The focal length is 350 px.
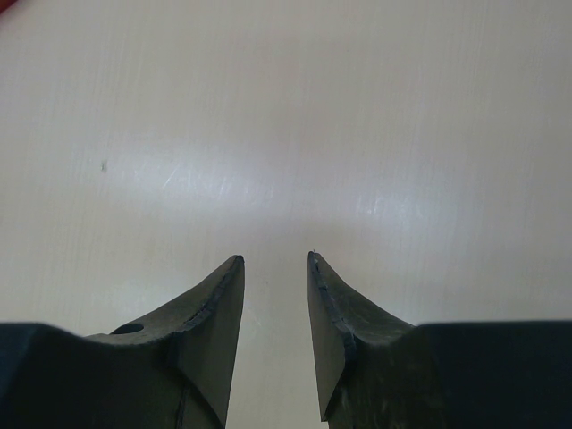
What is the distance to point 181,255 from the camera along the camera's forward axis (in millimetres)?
300

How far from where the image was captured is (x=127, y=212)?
31.0 centimetres

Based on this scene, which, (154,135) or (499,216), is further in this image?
(154,135)

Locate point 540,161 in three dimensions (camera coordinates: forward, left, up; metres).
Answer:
(0.259, -0.187, 0.041)

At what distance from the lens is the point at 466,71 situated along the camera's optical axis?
269mm

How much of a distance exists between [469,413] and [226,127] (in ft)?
0.96

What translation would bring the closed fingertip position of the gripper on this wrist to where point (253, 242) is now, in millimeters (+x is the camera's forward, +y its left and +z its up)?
(141, 23, -2)

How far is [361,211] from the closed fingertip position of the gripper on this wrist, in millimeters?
145

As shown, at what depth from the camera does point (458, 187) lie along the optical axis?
26.7cm

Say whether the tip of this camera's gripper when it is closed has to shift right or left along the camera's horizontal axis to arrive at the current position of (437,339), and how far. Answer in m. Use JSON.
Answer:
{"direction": "right", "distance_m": 0.019}

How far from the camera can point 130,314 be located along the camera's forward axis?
306mm

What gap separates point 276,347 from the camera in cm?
28.5

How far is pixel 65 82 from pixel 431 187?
1.106 feet

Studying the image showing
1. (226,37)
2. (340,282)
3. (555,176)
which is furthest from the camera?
(226,37)

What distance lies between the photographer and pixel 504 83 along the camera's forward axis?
264mm

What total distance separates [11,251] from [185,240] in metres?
0.18

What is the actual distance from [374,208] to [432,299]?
0.08 meters

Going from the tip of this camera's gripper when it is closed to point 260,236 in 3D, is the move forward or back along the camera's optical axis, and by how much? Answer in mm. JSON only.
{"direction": "forward", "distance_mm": 141}

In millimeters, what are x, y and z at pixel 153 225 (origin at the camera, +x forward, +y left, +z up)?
(305, 116, -7)

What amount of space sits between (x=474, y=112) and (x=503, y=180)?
56 mm

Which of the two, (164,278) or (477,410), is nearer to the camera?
(477,410)

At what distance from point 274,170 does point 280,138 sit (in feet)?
0.09

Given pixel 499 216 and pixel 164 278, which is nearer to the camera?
pixel 499 216

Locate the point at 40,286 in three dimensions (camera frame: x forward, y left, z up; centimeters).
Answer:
(32.2, 22.7, -6.4)

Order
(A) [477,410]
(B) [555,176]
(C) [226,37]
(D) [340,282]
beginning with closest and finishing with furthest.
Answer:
(A) [477,410] → (D) [340,282] → (B) [555,176] → (C) [226,37]

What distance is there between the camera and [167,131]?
30.6cm

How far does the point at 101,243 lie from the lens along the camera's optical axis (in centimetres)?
31.3
